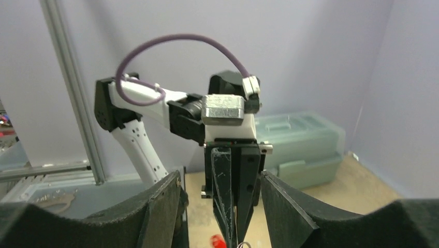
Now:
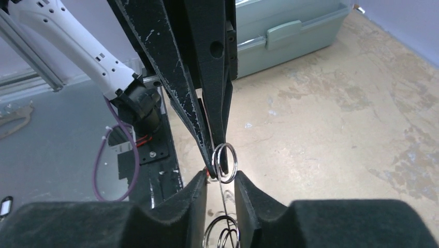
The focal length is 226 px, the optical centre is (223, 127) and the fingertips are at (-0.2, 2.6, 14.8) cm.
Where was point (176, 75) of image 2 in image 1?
[226, 196]
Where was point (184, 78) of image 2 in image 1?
[230, 198]
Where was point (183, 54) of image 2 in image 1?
[233, 186]
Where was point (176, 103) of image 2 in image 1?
[222, 211]
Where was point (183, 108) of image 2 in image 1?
[225, 215]
